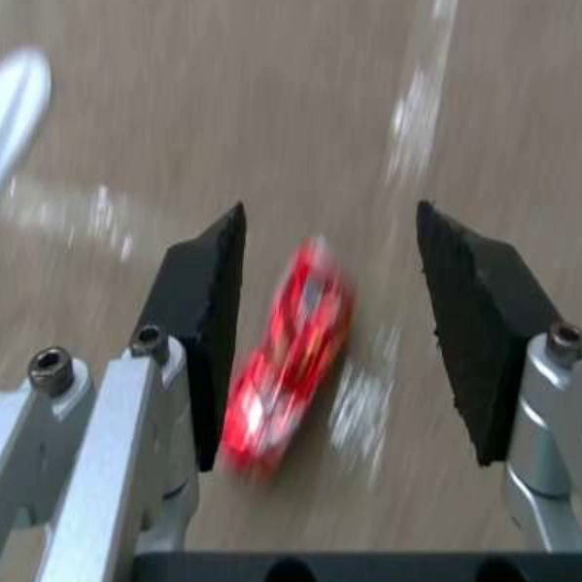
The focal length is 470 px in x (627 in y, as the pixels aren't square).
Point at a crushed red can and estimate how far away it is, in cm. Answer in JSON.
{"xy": [292, 357], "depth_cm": 38.3}
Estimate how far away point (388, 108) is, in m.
0.511
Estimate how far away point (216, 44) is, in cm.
60.2
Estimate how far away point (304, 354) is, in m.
0.384
